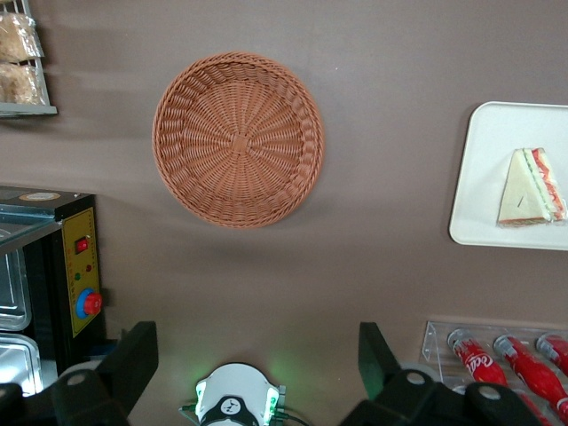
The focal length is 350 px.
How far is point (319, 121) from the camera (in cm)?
56.8
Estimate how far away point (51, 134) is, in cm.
64.4
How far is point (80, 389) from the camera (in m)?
0.100
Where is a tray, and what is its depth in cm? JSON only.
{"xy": [503, 128], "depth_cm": 61.0}
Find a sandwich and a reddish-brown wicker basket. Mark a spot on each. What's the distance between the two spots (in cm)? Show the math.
Sandwich: at (531, 201), depth ≈ 60.2 cm
Reddish-brown wicker basket: at (237, 137), depth ≈ 62.1 cm
Difference across the image ≈ 53.3 cm
Depth difference = 62.1 - 60.2 = 1.9 cm
Straight-line distance = sqrt(difference across the image^2 + depth difference^2) = sqrt(53.3^2 + 1.9^2) = 53.3 cm
